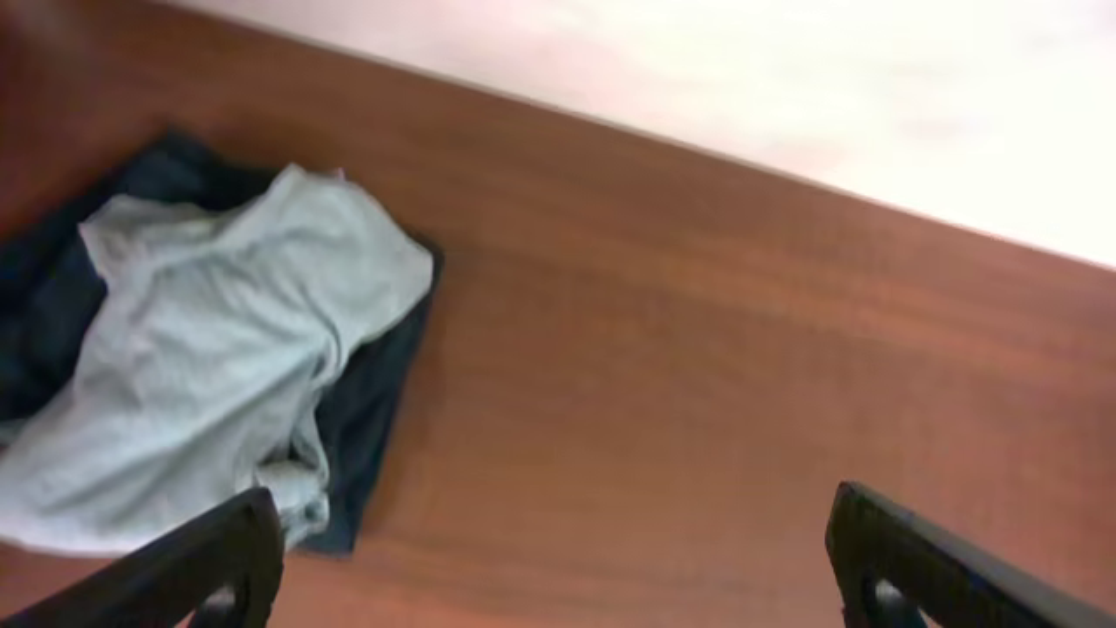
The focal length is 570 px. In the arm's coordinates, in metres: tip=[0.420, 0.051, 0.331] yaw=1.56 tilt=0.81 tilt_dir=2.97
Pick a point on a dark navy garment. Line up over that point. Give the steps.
Dark navy garment: pixel (53, 286)
Going straight down, the gripper lands at: (479, 513)
Offset right in the image ~ -0.277 m
Offset up in the image ~ 0.131 m
Image right, in the arm's axes = (cos(yaw), sin(yaw)) = (cos(1.56), sin(1.56)) = (0.011, 1.000)
Image up, in the arm's axes = (-sin(yaw), cos(yaw)) = (-1.000, 0.011)
Move = offset right * image right + offset up * image up = -0.277 * (0.011, 1.000) + 0.131 * (-1.000, 0.011) = (-0.134, -0.276) m
New position = tip + move = (0.420, 0.051) + (-0.134, -0.276) = (0.286, -0.225) m
Length of the move = sqrt((-0.134)**2 + (-0.276)**2) = 0.307 m
Lined up before moving (within 0.02 m)? 0.307 >= 0.02, so no
